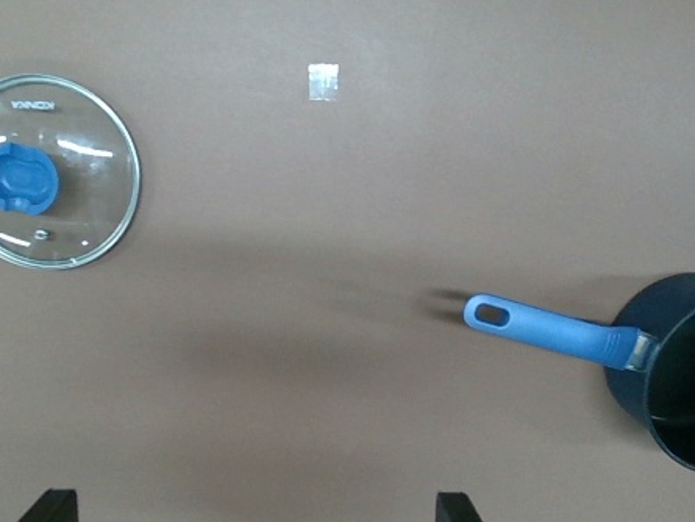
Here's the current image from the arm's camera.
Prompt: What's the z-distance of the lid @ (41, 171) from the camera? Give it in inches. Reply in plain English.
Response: The lid @ (41, 171) appears at a camera distance of 18.5 in.

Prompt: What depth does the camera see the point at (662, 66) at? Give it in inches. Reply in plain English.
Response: The estimated depth of the point at (662, 66) from the camera is 21.5 in.

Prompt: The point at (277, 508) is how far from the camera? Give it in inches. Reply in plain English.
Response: From where the picture was taken, the point at (277, 508) is about 23.7 in away.

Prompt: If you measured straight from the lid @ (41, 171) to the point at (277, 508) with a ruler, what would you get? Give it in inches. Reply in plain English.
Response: The point at (277, 508) lies at a distance from the lid @ (41, 171) of about 15.4 in.

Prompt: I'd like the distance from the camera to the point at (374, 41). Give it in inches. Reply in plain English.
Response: The estimated depth of the point at (374, 41) from the camera is 20.4 in.

